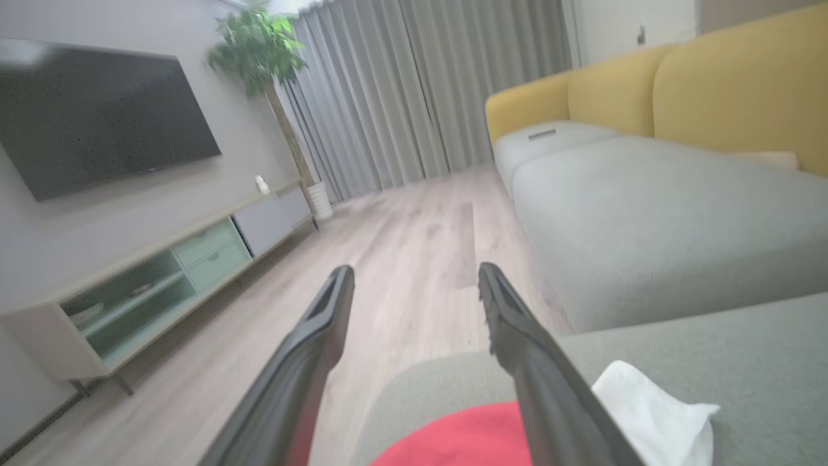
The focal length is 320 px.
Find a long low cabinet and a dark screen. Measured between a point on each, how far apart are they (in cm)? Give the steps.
Long low cabinet: at (162, 279), depth: about 165.8 cm
Dark screen: at (98, 116), depth: about 164.3 cm
Offset across the image: about 97.1 cm
Depth offset = 165.8 - 164.3 = 1.5 cm
Distance = sqrt(offset across the image^2 + depth offset^2) = sqrt(97.1^2 + 1.5^2) = 97.1 cm
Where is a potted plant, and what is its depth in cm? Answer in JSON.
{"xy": [259, 52], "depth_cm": 271.1}
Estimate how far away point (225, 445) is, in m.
0.053
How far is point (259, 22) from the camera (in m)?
2.677
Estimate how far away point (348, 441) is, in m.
0.820
